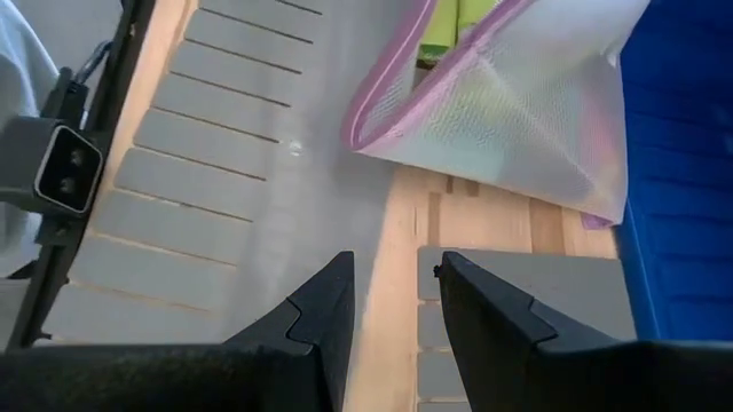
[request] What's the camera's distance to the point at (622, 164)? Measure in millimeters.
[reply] It's about 287 millimeters away.
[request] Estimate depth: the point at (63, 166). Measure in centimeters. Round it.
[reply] 21 centimeters, roughly.
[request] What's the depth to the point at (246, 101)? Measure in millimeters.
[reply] It's roughly 279 millimeters from the lens.
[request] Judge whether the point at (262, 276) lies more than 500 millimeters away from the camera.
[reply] no
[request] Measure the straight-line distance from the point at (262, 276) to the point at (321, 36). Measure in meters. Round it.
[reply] I get 0.20 meters.
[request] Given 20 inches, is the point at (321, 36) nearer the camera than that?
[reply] yes
